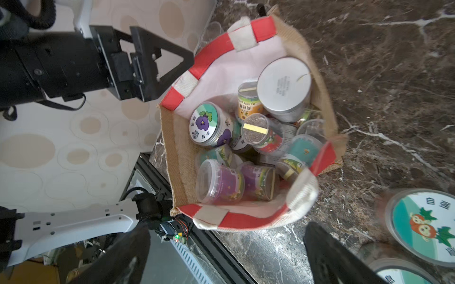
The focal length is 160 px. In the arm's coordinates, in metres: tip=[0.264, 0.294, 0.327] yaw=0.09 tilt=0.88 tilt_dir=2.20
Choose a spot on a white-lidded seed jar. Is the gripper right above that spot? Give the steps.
White-lidded seed jar: pixel (285, 78)
Going straight down, the gripper lands at: (272, 212)
Error right in the image ~ 0.016 m
Error up in the image ~ 0.180 m
Image right, in the arm's axes = (cos(yaw), sin(yaw)) = (cos(0.09), sin(0.09)) = (0.996, 0.090)
Image up, in the arm's axes = (-sin(yaw), cos(yaw)) = (-0.090, 0.996)
Move = error right * image right + error up * image up = 0.016 * (0.996, 0.090) + 0.180 * (-0.090, 0.996) = (0.000, 0.181) m
New position = tip + move = (0.264, 0.294) + (0.000, 0.181) = (0.264, 0.475) m
Distance to move = sqrt(0.000**2 + 0.181**2) = 0.181 m
Lined up (within 0.02 m)? 0.181 >= 0.02, so no
